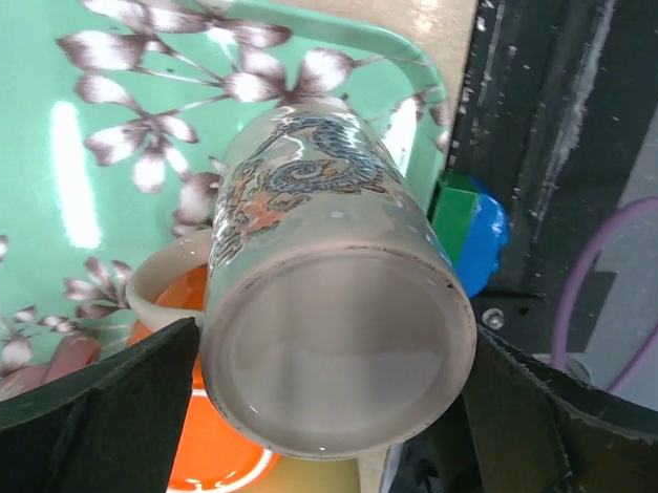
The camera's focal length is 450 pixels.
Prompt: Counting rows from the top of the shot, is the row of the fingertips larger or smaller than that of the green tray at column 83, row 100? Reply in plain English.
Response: The row number is larger for the fingertips.

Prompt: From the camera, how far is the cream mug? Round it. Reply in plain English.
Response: Roughly 0.11 m.

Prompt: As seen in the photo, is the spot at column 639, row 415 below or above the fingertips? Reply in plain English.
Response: In the photo, the spot at column 639, row 415 is below the fingertips.

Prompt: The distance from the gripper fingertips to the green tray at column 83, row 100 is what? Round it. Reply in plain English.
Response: I'd put it at 0.16 m.

